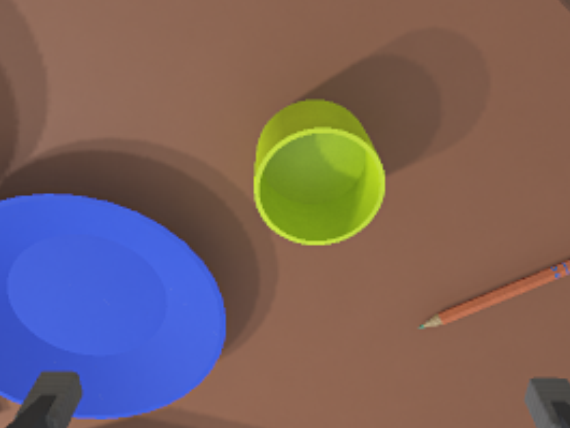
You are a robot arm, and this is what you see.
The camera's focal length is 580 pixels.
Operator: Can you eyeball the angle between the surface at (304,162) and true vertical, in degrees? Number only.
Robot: 90
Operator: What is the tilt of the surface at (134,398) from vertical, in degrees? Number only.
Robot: 57
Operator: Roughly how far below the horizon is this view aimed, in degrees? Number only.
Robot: 60
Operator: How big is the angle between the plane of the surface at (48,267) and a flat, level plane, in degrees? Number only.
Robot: 0
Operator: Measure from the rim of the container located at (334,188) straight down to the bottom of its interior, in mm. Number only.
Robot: 32
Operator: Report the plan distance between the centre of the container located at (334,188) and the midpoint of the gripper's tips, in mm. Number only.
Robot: 24
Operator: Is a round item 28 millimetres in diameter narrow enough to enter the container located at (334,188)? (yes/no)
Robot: yes
